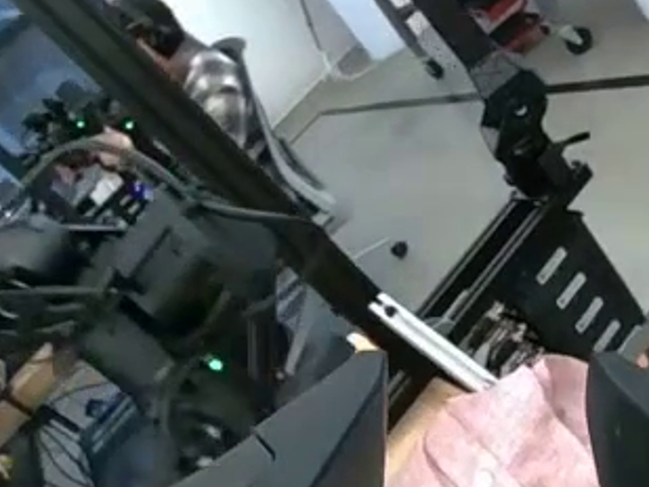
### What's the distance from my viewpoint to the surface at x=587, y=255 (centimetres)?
69.9 centimeters

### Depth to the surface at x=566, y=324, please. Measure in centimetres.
70.6 centimeters

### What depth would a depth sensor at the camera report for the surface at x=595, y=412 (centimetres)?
9.5 centimeters

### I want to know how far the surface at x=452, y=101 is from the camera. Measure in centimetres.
334.4 centimeters

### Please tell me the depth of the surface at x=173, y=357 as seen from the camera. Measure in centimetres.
43.1 centimeters

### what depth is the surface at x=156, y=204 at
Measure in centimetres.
41.2 centimeters

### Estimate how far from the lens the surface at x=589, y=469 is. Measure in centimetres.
41.7 centimeters

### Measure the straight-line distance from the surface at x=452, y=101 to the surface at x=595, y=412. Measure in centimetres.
338.4 centimeters

